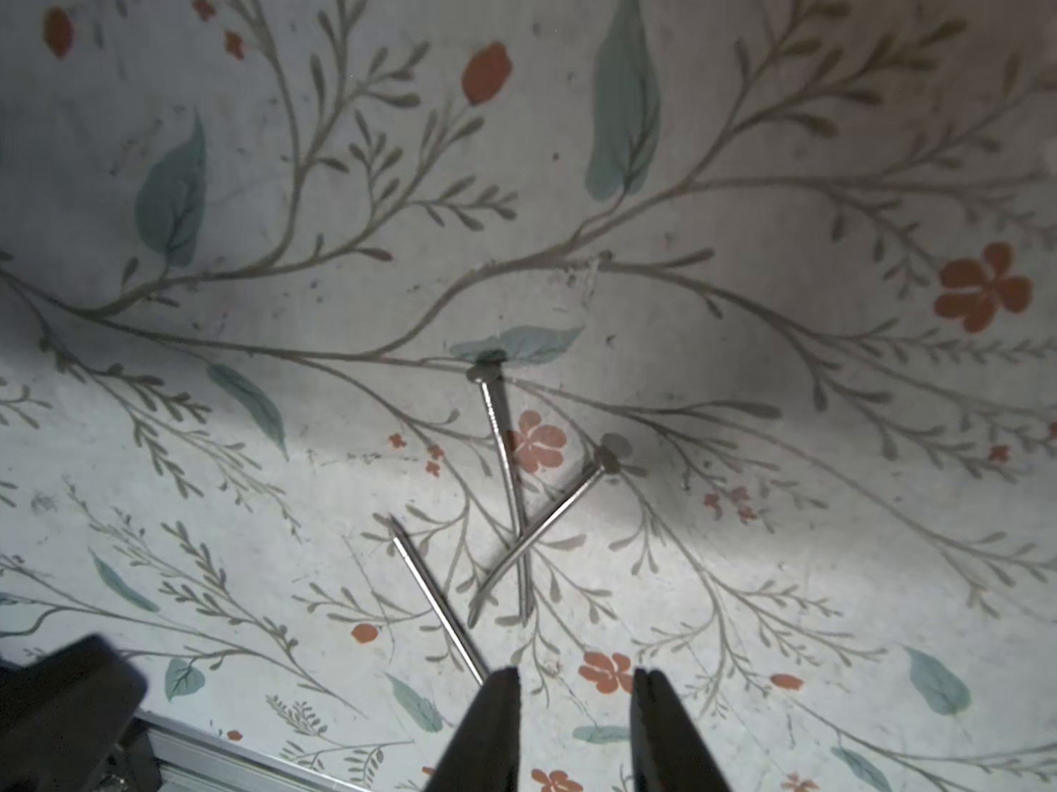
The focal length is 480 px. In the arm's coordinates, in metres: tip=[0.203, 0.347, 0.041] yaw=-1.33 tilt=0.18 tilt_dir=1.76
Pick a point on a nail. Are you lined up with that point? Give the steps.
Nail: pixel (408, 550)
Going straight down, the gripper lands at: (608, 573)
Error right in the picture ≈ -0.054 m
Error up in the picture ≈ 0.001 m
Picture right, in the arm's axes = (cos(yaw), sin(yaw)) = (cos(-1.33), sin(-1.33)) = (0.238, -0.971)
Picture up, in the arm's axes = (-sin(yaw), cos(yaw)) = (0.971, 0.238)
Move = error right × picture right + error up × picture up = -0.054 × (0.238, -0.971) + 0.001 × (0.971, 0.238) = (-0.012, 0.053) m
Target = tip + move = (0.203, 0.347) + (-0.012, 0.053) = (0.191, 0.400) m
Distance to move = √((-0.012)² + 0.053²) = 0.054 m
Lined up (within 0.02 m)? 0.054 ≥ 0.02, so no
